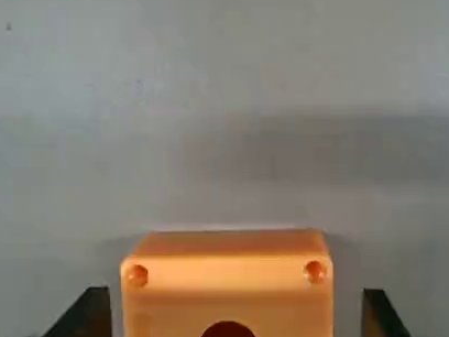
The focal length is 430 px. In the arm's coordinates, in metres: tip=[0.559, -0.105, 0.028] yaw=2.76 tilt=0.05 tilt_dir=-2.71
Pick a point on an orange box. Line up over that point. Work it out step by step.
Orange box: at (227, 322)
Going straight down, the gripper lands at: (239, 295)
Gap right in the image ≈ -0.004 m
Gap up in the image ≈ -0.010 m
Image right, in the arm's axes = (cos(yaw), sin(yaw)) = (cos(2.76), sin(2.76)) = (-0.928, 0.372)
Image up, in the arm's axes = (-sin(yaw), cos(yaw)) = (-0.372, -0.928)
Move = gap right · image right + gap up · image up = -0.004 · (-0.928, 0.372) + (-0.010) · (-0.372, -0.928) = (0.007, 0.008) m
Goal = tip + move = (0.559, -0.105) + (0.007, 0.008) = (0.566, -0.097) m
Distance to move = √(0.007² + 0.008²) = 0.011 m
Lined up to begin with (within 0.02 m)? 0.011 < 0.02, so yes
